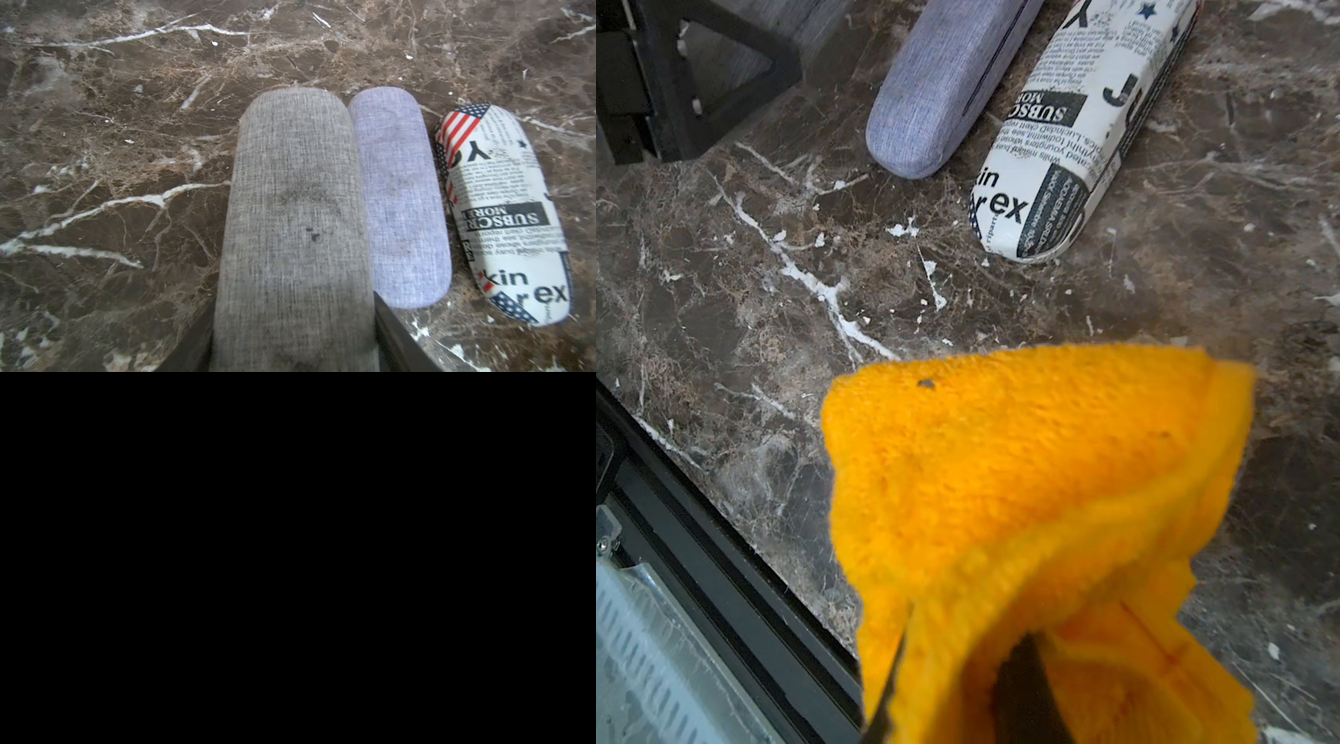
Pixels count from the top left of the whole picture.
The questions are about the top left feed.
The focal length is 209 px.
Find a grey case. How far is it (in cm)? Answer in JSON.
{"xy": [291, 210], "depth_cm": 8.1}
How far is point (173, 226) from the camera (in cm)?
16.1
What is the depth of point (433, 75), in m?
0.224
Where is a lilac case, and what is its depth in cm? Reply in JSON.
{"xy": [399, 199], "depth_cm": 14.3}
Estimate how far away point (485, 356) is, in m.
0.154
